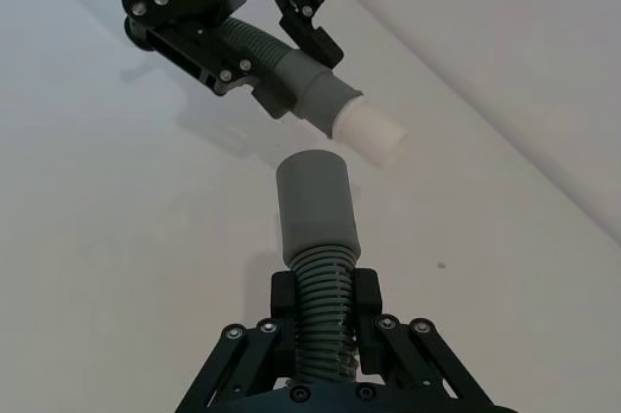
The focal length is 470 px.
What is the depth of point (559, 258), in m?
0.36
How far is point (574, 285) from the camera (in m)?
0.35
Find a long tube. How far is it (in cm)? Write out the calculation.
Position in the image: (321, 292)
Endpoints: (290, 269), (355, 263)
Span in the image = √((355 − 290)² + (269 − 263)²) = 65 px
Real span ≈ 2.3 cm
Depth = focal length × real span ÷ span in the image = 470 × 2.3 ÷ 65 = 16.6 cm
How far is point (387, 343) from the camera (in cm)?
14.4
